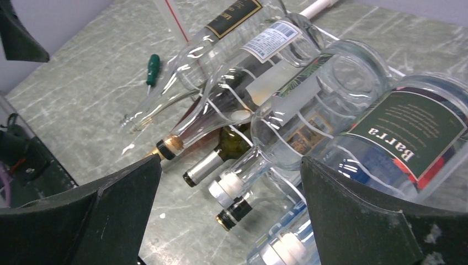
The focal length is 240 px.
How much length does the white label at (x=280, y=34) have? Reply in plain English. Somewhere around 6.8 cm.
